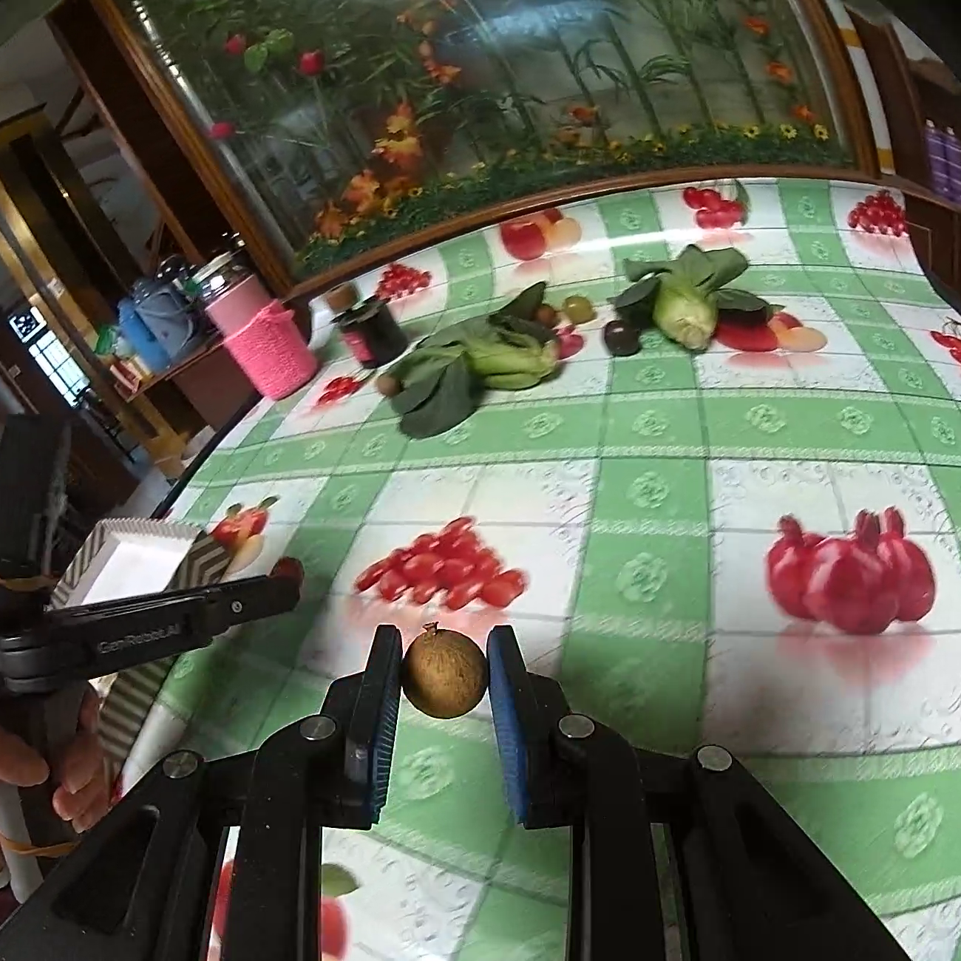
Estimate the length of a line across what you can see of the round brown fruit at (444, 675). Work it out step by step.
Physical size ~ 2.3 cm
Edges: (428, 715), (462, 633)
Size in the image = sqrt((462 - 428)**2 + (715 - 633)**2) = 89 px
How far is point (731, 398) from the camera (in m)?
0.216
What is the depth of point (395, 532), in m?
0.261
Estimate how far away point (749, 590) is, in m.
0.149
